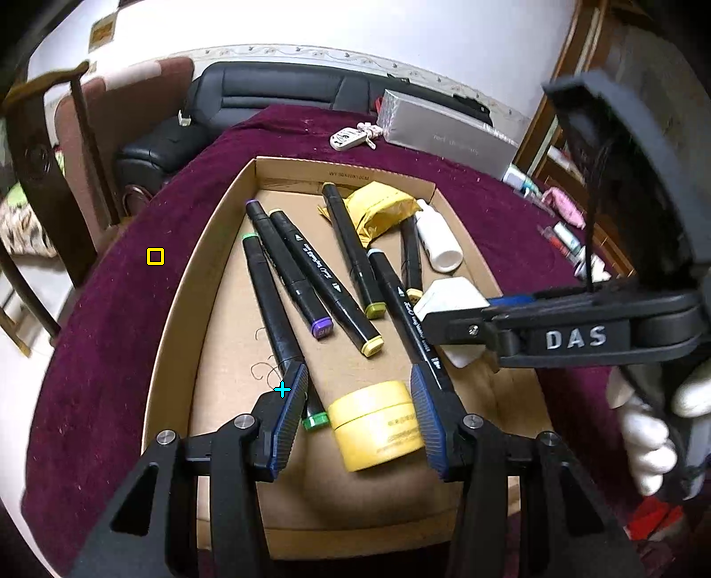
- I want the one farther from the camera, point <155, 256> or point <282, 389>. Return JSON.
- {"estimate": "point <155, 256>"}
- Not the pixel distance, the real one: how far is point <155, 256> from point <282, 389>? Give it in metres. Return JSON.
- {"estimate_m": 0.156}
